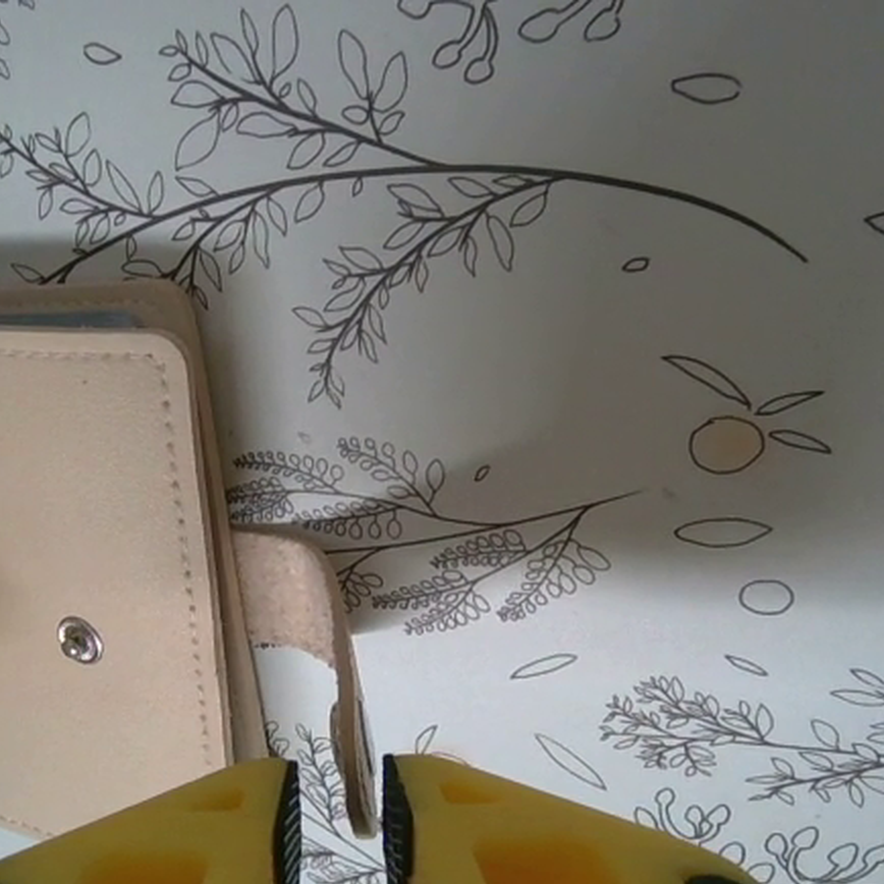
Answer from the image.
Hey, if someone wanted to slide the card holder at <31, 550> so it lines up with the gripper, would they push it right or left in the photo?
Right
In terms of the image's left and right, which way does the closure strap at <310, 642> go to reach the card holder at <31, 550>?
Left
